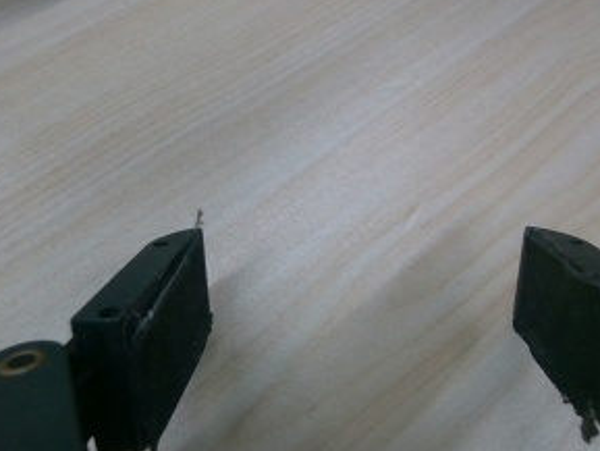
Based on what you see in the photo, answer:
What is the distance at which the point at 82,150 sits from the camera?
128 millimetres

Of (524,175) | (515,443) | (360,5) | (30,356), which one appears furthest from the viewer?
(360,5)

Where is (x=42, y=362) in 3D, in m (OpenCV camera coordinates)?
(-0.035, 0.019, 0.063)

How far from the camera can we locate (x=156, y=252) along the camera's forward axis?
83 millimetres

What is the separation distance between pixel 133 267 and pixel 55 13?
0.112m

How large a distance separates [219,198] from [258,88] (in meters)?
0.038

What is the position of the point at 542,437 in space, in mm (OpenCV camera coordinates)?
(58, 50, 103)

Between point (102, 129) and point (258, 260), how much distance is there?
59 millimetres

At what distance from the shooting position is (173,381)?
0.254 ft

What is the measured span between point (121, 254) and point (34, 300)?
0.022m

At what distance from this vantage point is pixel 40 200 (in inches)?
4.82

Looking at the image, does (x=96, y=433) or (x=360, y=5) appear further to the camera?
(x=360, y=5)

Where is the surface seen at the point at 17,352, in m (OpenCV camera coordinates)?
(-0.039, 0.018, 0.065)

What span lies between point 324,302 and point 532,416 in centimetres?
5.7

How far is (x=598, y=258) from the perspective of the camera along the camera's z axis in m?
0.075

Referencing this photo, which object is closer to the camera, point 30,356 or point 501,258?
point 30,356

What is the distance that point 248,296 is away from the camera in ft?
0.375

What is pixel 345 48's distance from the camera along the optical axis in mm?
145

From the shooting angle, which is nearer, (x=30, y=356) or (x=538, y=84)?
(x=30, y=356)

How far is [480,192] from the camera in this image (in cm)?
12.7

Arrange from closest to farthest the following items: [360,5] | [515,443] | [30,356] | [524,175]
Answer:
[30,356], [515,443], [524,175], [360,5]

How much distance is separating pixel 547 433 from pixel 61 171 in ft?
0.462

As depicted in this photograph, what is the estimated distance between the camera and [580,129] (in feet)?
0.449
